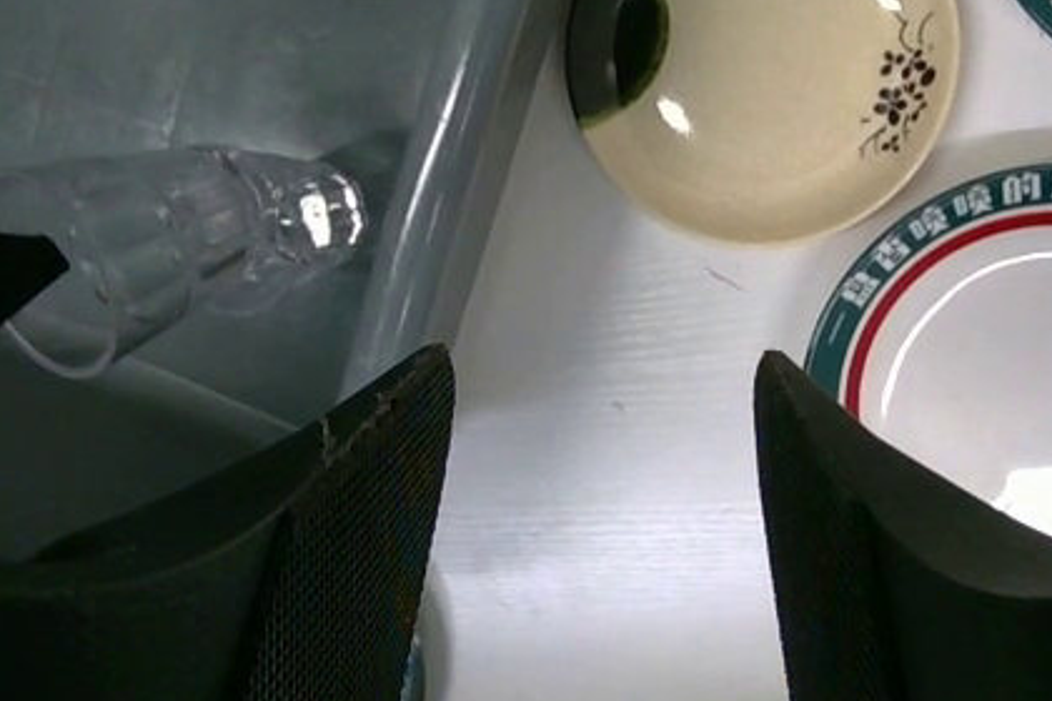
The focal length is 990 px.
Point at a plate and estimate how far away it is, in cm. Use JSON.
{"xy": [762, 36], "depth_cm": 39.1}
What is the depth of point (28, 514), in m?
0.37
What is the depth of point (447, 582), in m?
0.45
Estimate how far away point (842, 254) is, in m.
0.40
